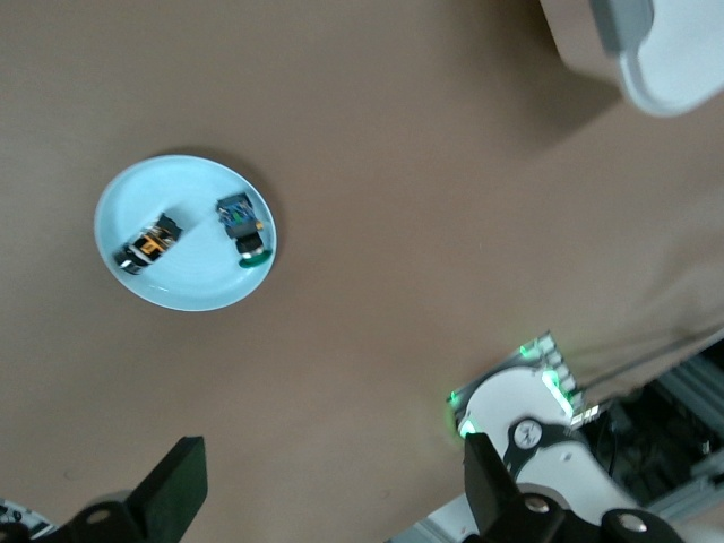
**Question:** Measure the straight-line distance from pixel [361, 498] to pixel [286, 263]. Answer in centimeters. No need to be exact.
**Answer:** 50 cm

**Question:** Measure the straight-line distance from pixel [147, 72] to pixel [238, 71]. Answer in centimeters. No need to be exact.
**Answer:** 8 cm

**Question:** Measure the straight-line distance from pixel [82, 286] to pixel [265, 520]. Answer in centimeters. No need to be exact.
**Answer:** 52 cm

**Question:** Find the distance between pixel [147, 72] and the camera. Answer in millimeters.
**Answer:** 416 mm

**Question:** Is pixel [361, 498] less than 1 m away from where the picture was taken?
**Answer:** yes

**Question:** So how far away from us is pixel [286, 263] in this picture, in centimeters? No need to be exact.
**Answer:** 54 cm

